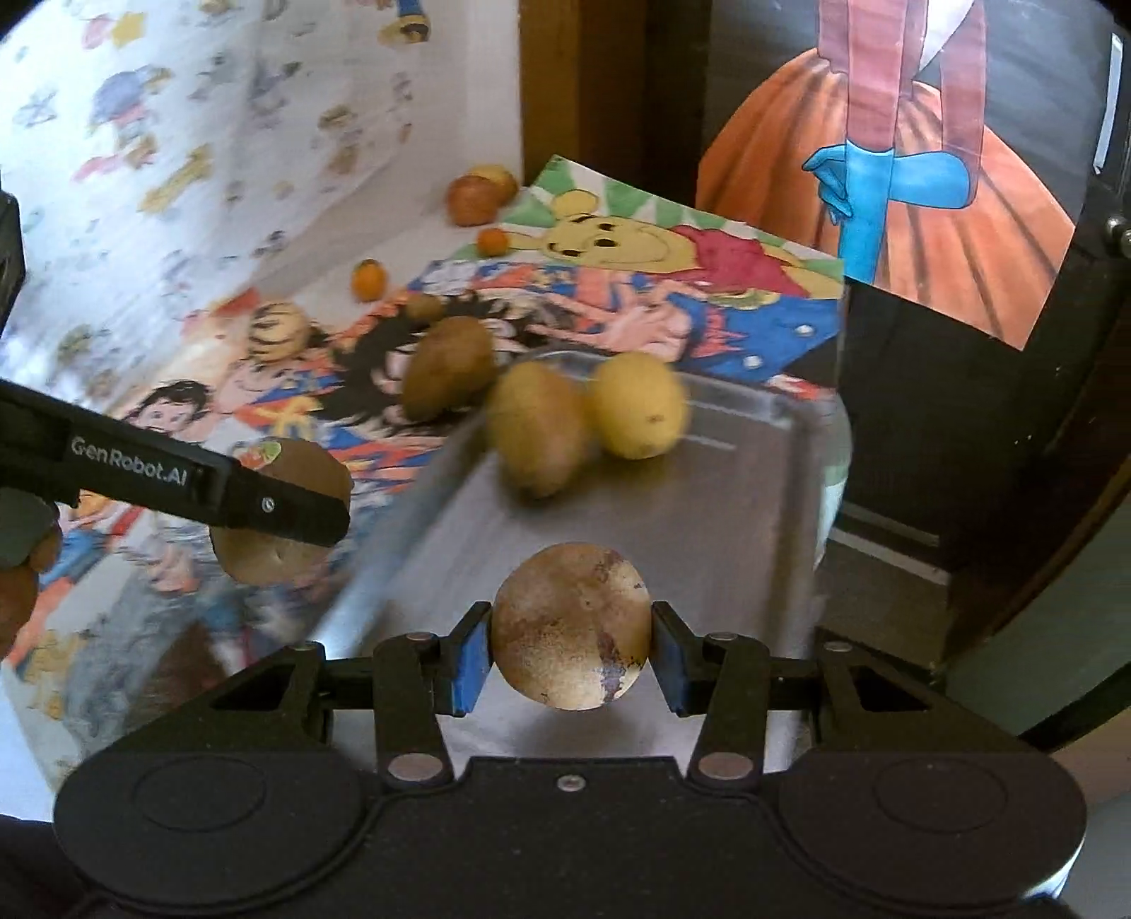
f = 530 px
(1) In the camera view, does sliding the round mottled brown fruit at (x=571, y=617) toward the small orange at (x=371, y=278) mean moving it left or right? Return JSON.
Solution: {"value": "left"}
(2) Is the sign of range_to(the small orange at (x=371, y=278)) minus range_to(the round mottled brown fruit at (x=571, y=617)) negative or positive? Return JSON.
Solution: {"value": "positive"}
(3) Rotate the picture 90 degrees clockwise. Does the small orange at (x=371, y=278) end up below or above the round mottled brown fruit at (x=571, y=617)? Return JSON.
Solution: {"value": "above"}
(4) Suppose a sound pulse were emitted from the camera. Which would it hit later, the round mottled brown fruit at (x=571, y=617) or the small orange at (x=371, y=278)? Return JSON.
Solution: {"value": "the small orange"}
